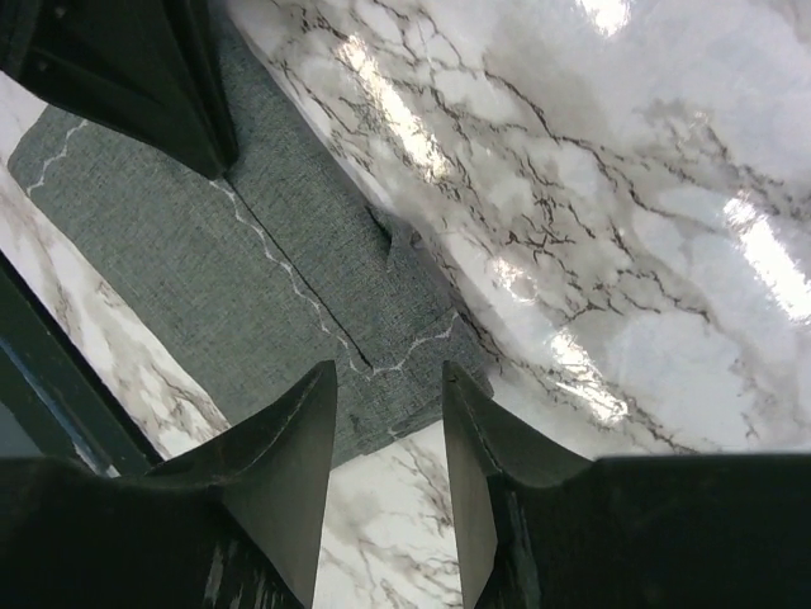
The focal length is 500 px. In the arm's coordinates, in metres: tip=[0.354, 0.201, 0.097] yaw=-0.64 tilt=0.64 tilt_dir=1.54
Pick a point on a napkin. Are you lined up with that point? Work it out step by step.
Napkin: pixel (190, 254)
Spot straight below the gripper: (456, 301)
Offset right in the image ≈ -0.152 m
Offset up in the image ≈ 0.005 m
Image right, in the arm's axes = (cos(yaw), sin(yaw)) = (cos(-0.64), sin(-0.64)) = (0.802, -0.597)
Image up, in the arm's axes = (-sin(yaw), cos(yaw)) = (0.597, 0.802)
Move = offset right * image right + offset up * image up = -0.152 * (0.802, -0.597) + 0.005 * (0.597, 0.802) = (-0.119, 0.095) m
New position = tip + move = (0.354, 0.201) + (-0.119, 0.095) = (0.235, 0.296) m
Distance to move = sqrt((-0.119)^2 + 0.095^2) = 0.152 m
Lined up (within 0.02 m)? 0.152 >= 0.02, so no
